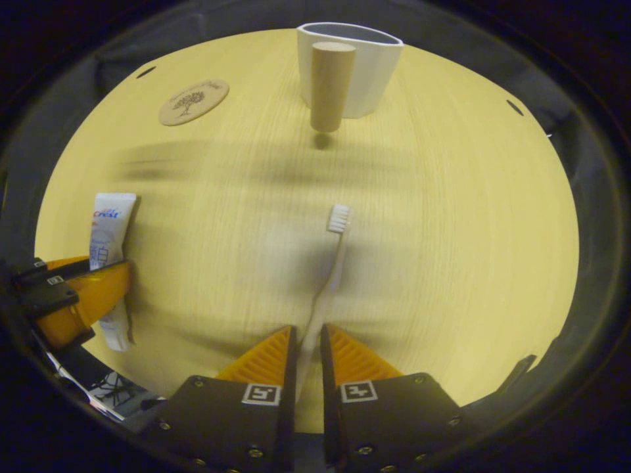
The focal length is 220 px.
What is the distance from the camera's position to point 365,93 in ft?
0.428

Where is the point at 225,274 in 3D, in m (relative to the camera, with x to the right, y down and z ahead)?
(-0.063, 0.030, 0.137)

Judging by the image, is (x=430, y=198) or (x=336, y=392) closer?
(x=336, y=392)

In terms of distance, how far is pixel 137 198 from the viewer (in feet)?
0.473

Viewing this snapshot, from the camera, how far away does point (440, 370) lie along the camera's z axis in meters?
0.126

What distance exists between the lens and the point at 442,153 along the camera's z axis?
156 mm

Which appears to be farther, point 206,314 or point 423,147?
point 423,147

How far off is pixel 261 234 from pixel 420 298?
127 millimetres

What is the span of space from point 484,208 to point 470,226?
0.032 m

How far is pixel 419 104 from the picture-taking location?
6.57 inches

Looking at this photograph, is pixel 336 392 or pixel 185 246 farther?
pixel 185 246

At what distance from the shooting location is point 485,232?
0.145m

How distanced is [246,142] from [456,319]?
243mm

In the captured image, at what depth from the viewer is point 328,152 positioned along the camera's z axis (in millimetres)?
153

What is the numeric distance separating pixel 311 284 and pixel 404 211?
91mm

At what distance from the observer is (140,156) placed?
15.1 centimetres

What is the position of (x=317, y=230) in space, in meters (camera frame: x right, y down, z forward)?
(0.002, -0.004, 0.143)

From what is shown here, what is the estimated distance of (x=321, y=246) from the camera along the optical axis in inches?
5.57

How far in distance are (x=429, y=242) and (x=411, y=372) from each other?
0.124 meters

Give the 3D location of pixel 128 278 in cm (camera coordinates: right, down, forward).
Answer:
(-16.5, 4.1, 12.8)

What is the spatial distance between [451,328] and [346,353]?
0.102m
